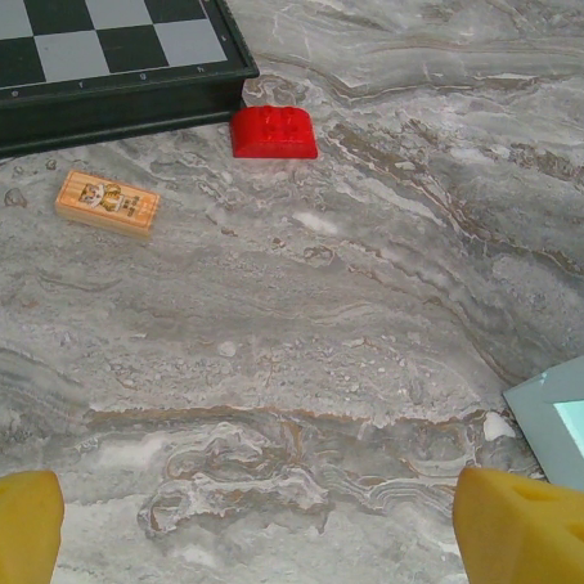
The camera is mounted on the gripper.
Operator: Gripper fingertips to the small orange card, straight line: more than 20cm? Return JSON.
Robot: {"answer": true}
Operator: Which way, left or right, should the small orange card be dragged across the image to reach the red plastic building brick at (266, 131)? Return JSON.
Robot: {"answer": "right"}
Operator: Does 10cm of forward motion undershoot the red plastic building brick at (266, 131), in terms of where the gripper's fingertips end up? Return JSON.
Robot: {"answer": true}
